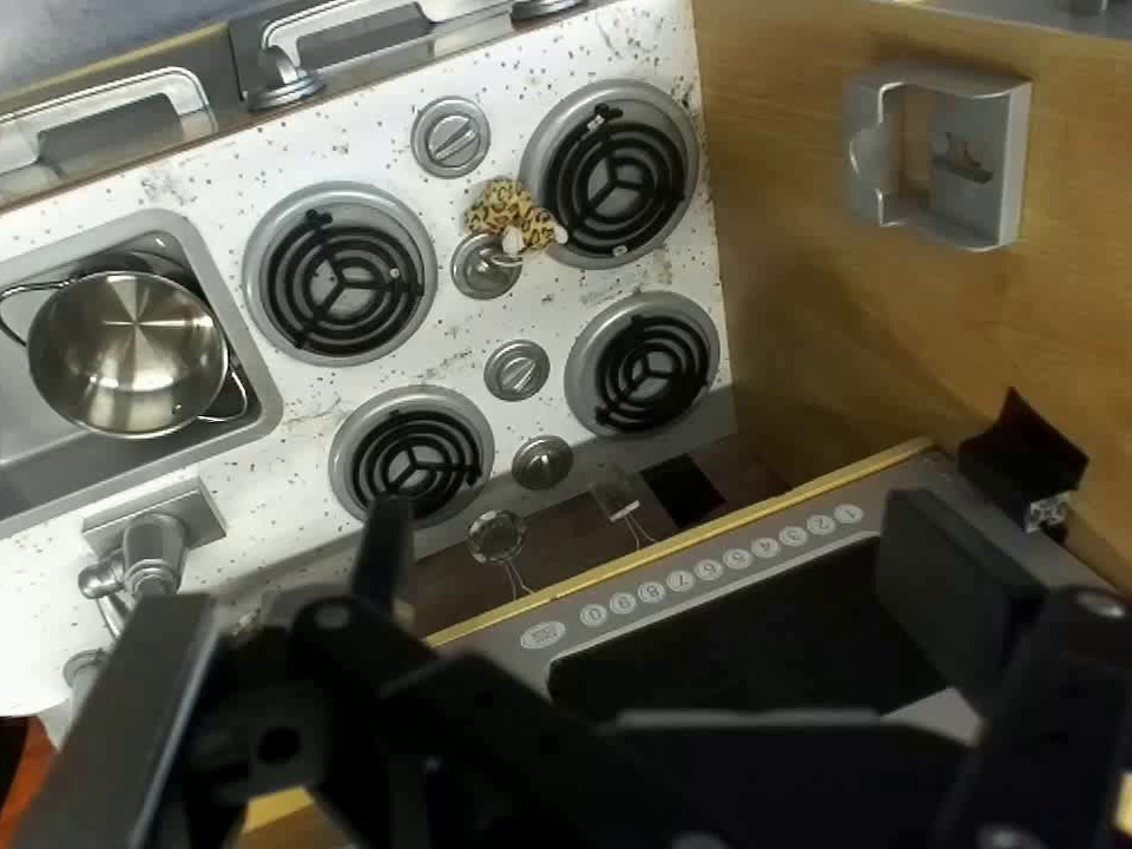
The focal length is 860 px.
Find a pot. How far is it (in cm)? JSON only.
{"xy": [126, 353], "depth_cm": 59.6}
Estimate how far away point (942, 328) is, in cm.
45.9
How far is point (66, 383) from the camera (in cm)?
59.1
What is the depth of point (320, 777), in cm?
10.7
